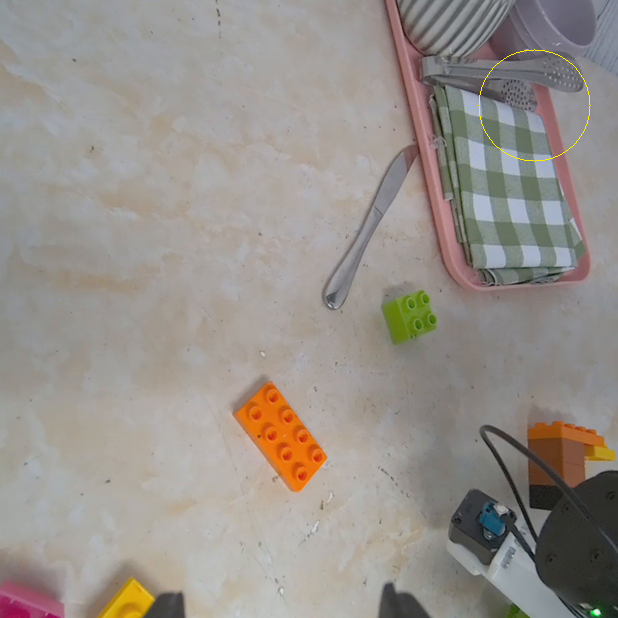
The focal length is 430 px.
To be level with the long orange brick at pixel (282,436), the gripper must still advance 166 mm.
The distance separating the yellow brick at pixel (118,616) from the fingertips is 165 mm.
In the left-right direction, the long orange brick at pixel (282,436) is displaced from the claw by 6 mm to the right.
